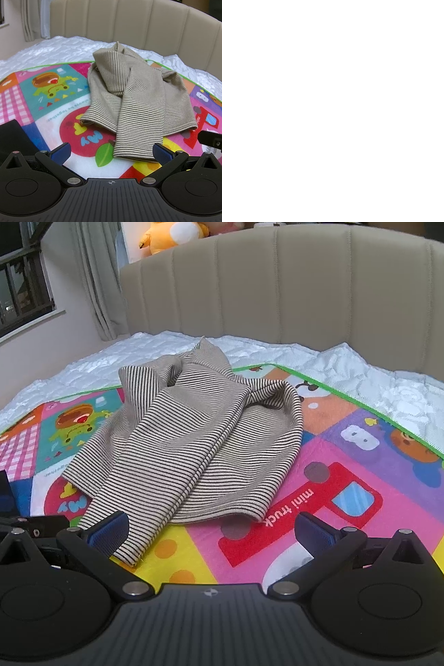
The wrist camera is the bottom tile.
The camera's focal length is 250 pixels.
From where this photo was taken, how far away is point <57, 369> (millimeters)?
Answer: roughly 1468 mm
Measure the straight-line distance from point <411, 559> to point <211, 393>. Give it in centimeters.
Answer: roughly 33.1 cm
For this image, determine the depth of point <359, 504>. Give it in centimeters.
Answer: roughly 21.8 cm
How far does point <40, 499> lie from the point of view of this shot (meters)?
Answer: roughly 0.286 m
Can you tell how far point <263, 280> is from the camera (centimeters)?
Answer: roughly 55.0 cm
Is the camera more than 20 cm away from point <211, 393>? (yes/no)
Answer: yes
